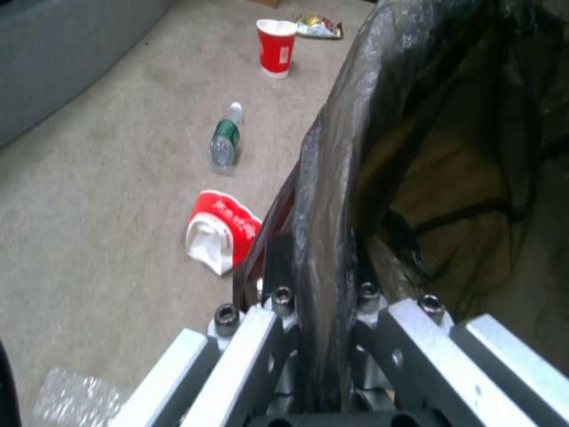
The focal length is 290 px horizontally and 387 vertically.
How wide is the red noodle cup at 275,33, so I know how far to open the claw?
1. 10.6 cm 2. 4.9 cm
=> 1. 10.6 cm
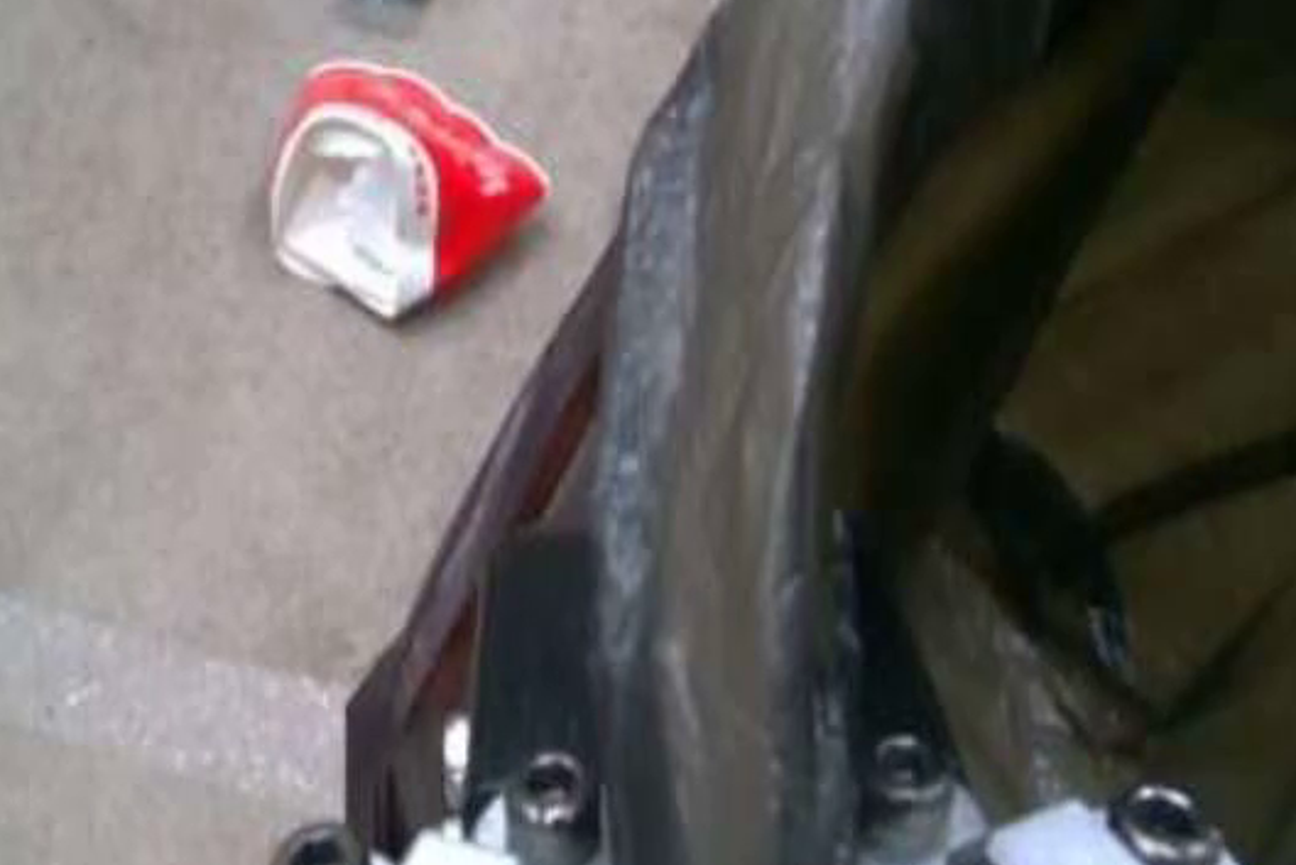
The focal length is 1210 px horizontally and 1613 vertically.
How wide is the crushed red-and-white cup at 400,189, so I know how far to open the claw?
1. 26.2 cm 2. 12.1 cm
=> 2. 12.1 cm
